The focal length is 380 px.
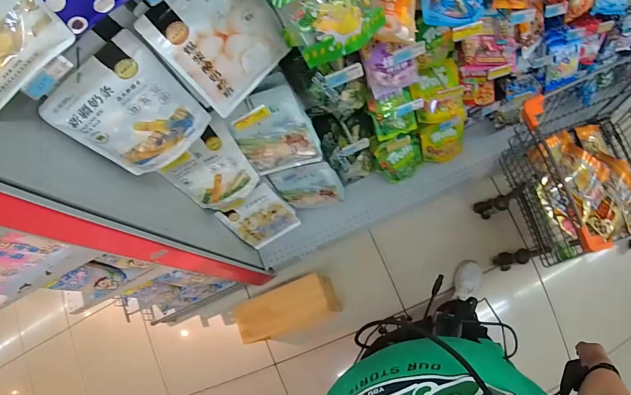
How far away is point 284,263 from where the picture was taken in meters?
1.443

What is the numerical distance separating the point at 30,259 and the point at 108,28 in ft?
1.676

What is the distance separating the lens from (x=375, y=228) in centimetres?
142.4

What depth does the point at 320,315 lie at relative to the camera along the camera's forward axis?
1299 millimetres

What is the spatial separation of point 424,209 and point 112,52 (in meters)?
1.188

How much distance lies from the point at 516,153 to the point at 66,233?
1.071 m

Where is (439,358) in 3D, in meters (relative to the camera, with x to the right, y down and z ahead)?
(0.148, 0.183, 0.393)

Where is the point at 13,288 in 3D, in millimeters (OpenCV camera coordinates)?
(-753, 189, 690)

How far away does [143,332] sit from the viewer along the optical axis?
1577mm

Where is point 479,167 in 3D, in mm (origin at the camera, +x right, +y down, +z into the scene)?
(636, -134, 1366)

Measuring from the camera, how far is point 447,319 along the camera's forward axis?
0.554m

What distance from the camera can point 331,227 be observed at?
4.607 ft

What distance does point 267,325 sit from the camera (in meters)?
1.282

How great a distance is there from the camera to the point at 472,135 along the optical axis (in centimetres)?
131.0

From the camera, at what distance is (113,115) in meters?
0.594

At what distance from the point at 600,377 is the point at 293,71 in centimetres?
98.4
